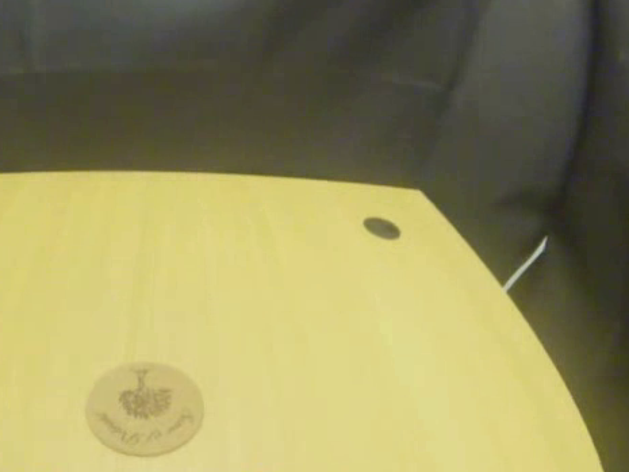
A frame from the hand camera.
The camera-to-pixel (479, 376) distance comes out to fifteen inches.
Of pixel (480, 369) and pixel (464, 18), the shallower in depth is pixel (480, 369).
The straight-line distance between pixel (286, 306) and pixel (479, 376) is eight inches.
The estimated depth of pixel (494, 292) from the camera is twenty-one inches.
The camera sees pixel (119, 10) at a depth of twenty inches.
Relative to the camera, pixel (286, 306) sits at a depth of sixteen inches.
